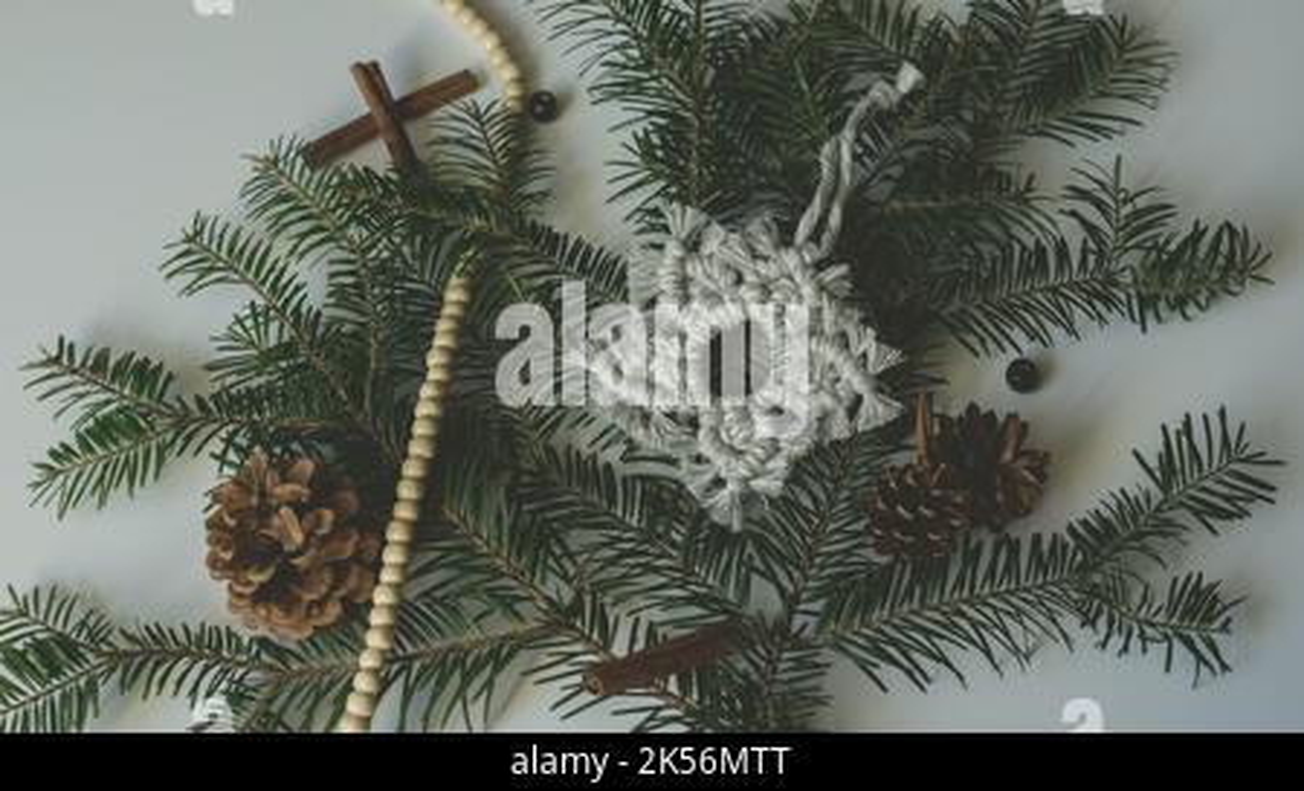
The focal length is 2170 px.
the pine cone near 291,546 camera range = 84.5 cm.
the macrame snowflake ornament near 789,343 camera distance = 85.1 cm.
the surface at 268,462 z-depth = 85.8 cm.
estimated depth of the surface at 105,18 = 93.3 cm.
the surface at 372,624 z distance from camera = 85.0 cm.
